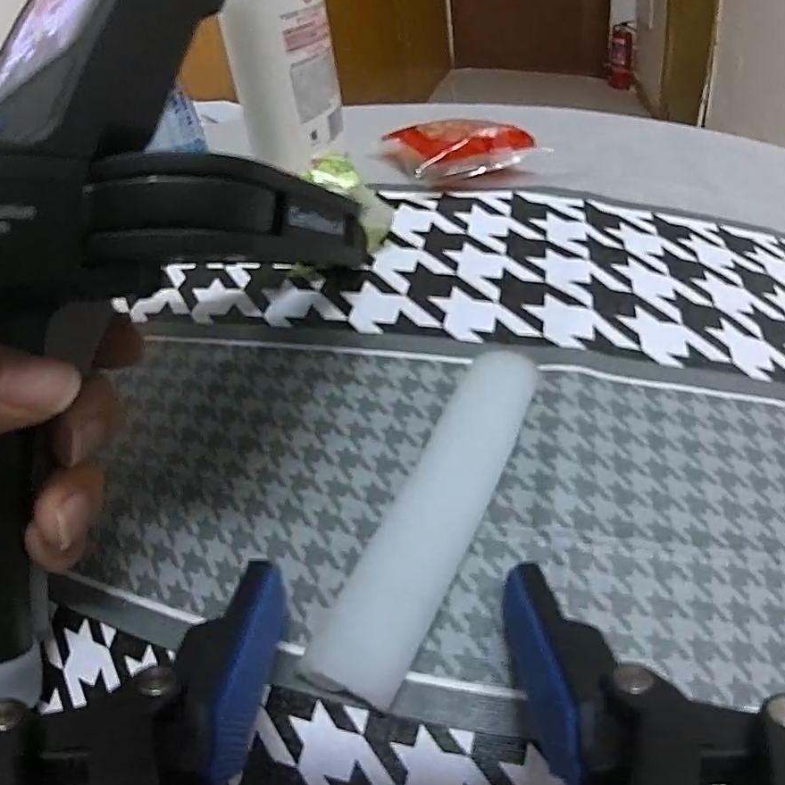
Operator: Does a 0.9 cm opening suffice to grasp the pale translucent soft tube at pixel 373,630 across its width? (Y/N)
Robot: N
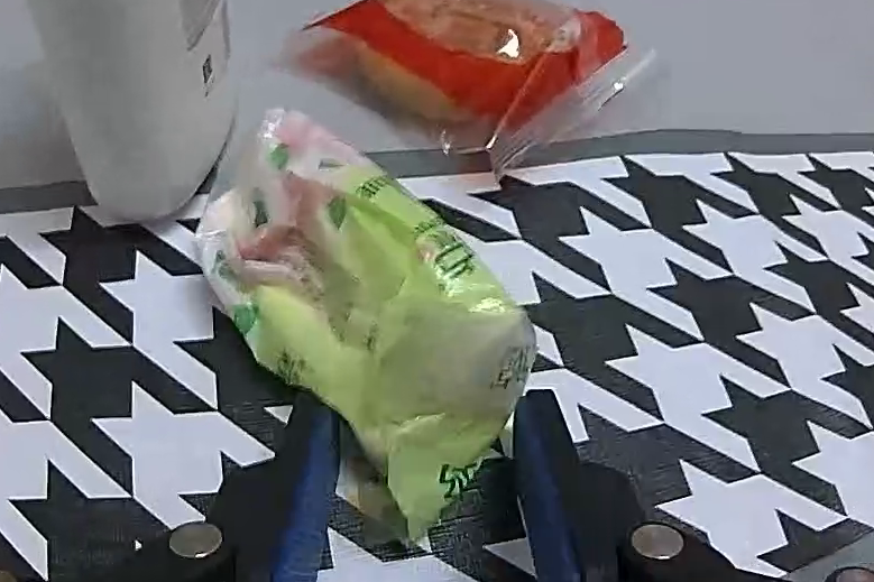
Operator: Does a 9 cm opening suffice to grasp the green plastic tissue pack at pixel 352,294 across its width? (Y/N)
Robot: Y
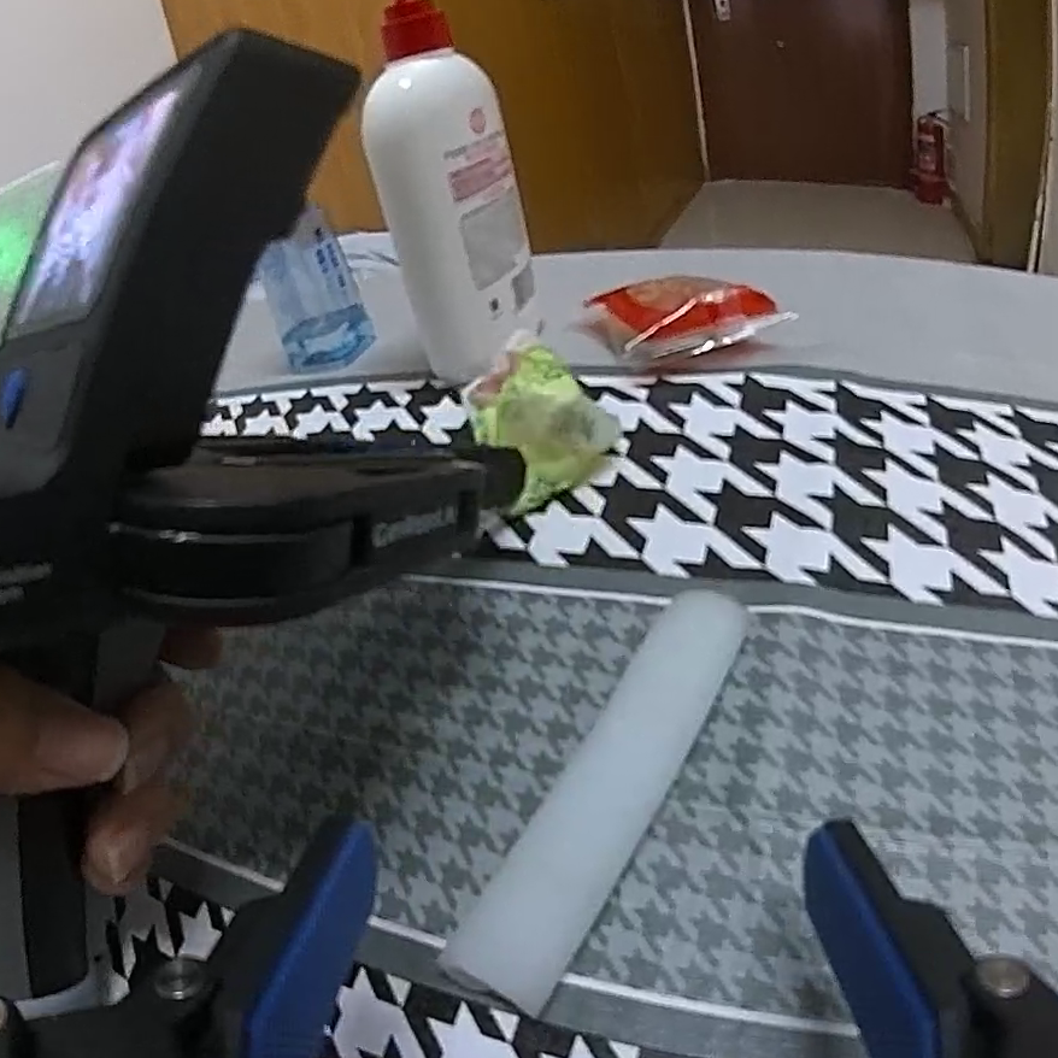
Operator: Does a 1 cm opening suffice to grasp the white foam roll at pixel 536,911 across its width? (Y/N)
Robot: N
